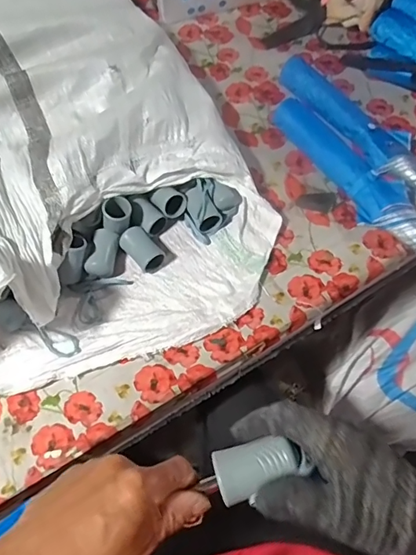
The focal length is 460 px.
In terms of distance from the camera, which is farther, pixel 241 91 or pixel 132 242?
pixel 241 91

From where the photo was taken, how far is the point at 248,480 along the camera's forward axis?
1.074 feet

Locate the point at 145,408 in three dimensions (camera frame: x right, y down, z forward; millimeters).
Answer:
(-74, 154, 550)

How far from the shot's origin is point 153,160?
616 millimetres

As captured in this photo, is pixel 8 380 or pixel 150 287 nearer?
pixel 8 380

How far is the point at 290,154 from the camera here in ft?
2.301

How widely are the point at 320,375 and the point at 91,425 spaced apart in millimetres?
583

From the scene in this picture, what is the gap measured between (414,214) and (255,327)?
0.264m

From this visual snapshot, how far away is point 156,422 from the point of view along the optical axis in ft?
1.932

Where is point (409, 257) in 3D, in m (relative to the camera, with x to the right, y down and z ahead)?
(0.276, -0.027, 0.636)

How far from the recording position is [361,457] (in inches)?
12.32

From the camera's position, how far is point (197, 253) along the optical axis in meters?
0.630

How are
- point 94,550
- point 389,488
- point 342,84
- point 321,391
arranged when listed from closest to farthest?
point 94,550, point 389,488, point 342,84, point 321,391

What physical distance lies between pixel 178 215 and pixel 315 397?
1.778ft

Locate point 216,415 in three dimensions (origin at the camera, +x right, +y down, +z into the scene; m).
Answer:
(0.013, 0.201, 0.684)

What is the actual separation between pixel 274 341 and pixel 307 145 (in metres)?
0.297

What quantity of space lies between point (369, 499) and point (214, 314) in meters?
0.312

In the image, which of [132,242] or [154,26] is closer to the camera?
[132,242]

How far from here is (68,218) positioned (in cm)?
56.9

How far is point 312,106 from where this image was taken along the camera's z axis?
714 millimetres

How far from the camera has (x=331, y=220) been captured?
2.155 feet

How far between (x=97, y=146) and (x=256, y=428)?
399mm

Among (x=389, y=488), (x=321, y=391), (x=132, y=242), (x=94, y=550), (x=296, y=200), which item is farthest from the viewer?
(x=321, y=391)
